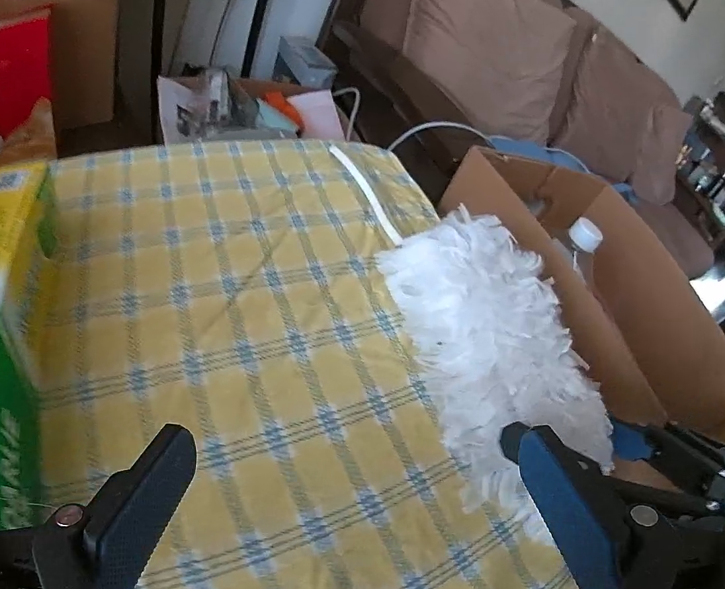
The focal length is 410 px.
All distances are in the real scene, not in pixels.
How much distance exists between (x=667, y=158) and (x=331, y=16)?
154.6 centimetres

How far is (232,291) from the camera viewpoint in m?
0.23

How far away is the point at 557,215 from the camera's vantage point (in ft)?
1.53

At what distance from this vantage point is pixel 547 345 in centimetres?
19.9

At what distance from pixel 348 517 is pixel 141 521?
0.12 m

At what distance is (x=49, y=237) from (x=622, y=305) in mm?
561

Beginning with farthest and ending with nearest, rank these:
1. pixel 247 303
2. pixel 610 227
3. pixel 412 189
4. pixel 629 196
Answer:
pixel 629 196
pixel 610 227
pixel 412 189
pixel 247 303

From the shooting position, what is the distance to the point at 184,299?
8.41 inches

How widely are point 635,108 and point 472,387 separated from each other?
62.36 inches

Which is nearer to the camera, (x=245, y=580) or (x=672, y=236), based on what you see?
(x=245, y=580)

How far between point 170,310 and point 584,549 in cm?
21.2

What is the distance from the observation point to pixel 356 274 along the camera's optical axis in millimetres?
268

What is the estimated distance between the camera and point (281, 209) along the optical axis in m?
0.28

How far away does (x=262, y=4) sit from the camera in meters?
0.73

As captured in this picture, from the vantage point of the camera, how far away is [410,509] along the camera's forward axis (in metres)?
0.18

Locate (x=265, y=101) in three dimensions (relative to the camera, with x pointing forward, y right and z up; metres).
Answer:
(0.678, -0.176, 0.357)

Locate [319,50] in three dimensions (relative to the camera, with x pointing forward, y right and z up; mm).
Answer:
(912, -107, 627)

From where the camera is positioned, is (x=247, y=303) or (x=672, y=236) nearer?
(x=247, y=303)

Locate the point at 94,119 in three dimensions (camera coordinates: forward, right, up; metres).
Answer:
(0.543, -0.455, 0.307)

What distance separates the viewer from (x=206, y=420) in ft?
0.58

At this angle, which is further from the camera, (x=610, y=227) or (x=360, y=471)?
(x=610, y=227)

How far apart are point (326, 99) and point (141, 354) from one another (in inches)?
27.39

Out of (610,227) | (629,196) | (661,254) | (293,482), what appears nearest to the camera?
(293,482)
